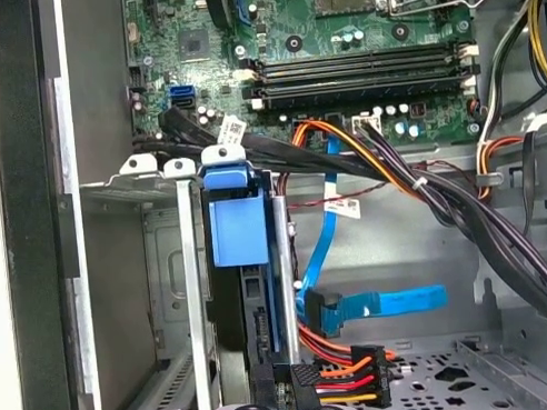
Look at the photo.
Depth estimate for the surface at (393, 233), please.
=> Around 33.1 cm.
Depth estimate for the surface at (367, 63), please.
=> Around 31.0 cm.
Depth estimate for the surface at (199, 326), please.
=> Around 17.5 cm.
